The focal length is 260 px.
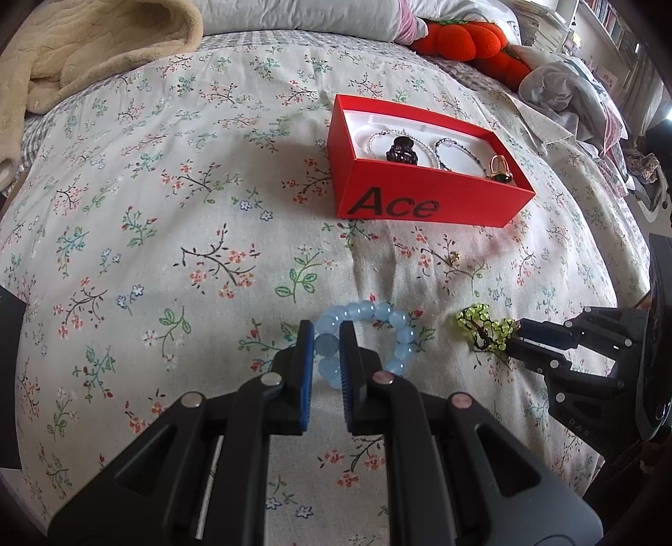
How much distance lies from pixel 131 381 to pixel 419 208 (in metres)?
0.23

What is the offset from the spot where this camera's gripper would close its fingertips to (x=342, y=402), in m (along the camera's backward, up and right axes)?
(-0.002, -0.044, 0.010)

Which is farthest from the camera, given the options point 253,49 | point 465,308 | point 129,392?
point 253,49

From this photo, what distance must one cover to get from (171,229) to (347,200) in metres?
0.13

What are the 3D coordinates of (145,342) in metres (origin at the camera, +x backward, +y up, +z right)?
(-0.127, -0.048, -0.111)

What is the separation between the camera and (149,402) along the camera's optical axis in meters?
0.11

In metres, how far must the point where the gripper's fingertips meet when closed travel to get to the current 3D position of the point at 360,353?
0.04

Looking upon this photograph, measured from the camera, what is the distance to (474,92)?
1.315 feet

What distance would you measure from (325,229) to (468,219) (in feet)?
0.42

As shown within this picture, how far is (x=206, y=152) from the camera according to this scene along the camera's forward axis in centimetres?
21.4

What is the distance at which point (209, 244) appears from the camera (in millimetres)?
164

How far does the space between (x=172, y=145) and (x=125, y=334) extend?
0.19 m

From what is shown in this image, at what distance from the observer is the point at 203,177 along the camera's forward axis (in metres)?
0.20

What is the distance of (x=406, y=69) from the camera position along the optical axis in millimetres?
343

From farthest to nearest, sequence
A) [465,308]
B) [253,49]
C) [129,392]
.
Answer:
[253,49], [465,308], [129,392]

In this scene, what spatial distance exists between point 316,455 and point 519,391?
0.490 ft

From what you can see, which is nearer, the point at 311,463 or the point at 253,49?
the point at 311,463

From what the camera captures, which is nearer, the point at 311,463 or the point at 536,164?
the point at 311,463

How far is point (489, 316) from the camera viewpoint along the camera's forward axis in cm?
16.8

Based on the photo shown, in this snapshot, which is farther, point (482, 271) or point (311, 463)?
point (482, 271)

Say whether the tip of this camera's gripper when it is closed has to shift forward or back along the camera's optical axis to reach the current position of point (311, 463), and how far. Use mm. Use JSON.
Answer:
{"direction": "back", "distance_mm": 21}

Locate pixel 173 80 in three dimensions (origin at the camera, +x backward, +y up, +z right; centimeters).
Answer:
(-26.8, 28.0, -23.0)

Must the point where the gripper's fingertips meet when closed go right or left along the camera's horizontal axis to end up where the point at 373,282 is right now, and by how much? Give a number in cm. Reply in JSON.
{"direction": "right", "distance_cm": 3.3}

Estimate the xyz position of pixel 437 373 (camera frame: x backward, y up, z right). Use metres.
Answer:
(-0.141, -0.068, 0.071)

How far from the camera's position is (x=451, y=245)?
0.626 ft

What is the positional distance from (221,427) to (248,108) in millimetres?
347

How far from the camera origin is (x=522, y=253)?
19.8cm
